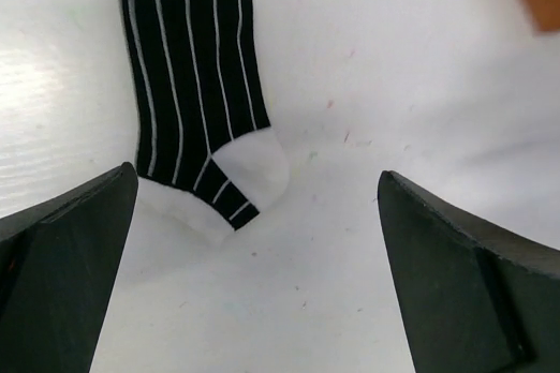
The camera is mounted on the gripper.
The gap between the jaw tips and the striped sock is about 129 millimetres.
